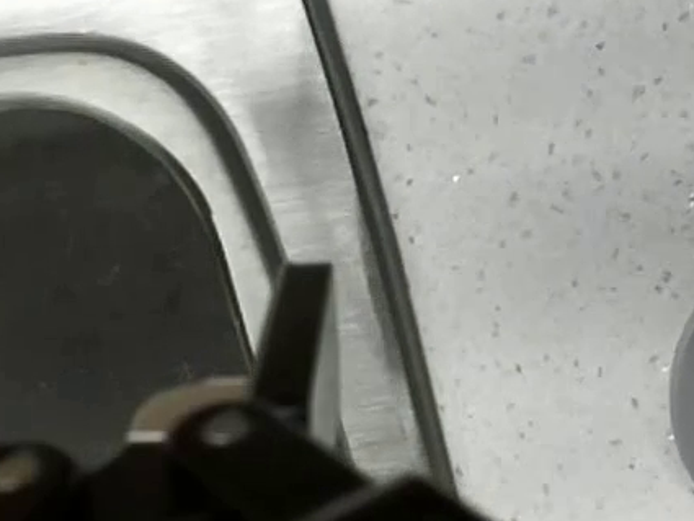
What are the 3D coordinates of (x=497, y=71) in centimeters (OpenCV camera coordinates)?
(4.1, -5.2, 31.9)

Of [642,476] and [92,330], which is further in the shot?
[92,330]

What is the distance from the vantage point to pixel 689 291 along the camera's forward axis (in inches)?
13.36

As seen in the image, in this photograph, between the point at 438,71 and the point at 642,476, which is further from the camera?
the point at 642,476

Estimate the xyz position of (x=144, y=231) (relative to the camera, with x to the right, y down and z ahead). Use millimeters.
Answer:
(-80, -12, 482)

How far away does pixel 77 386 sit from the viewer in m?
0.517

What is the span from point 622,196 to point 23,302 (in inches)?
10.78

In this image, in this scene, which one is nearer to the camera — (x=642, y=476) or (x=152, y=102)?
(x=152, y=102)

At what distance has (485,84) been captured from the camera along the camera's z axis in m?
0.320

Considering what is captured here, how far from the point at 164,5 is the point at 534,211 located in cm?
11.6

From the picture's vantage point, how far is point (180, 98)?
1.087 ft

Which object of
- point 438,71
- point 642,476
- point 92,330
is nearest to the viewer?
point 438,71

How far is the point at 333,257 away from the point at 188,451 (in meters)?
0.229

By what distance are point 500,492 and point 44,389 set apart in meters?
0.229

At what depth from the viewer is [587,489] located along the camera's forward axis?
1.207ft

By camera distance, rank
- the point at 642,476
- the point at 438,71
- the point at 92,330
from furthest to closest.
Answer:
1. the point at 92,330
2. the point at 642,476
3. the point at 438,71

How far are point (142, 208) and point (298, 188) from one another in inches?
6.08

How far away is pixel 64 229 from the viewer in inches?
19.16

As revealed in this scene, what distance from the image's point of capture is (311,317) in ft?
0.469

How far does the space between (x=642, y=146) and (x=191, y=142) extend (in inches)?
4.94

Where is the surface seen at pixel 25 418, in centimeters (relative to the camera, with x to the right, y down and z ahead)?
(-13.6, 6.6, 52.5)

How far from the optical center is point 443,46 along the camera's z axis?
12.50 inches

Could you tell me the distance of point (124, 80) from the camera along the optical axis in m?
0.332
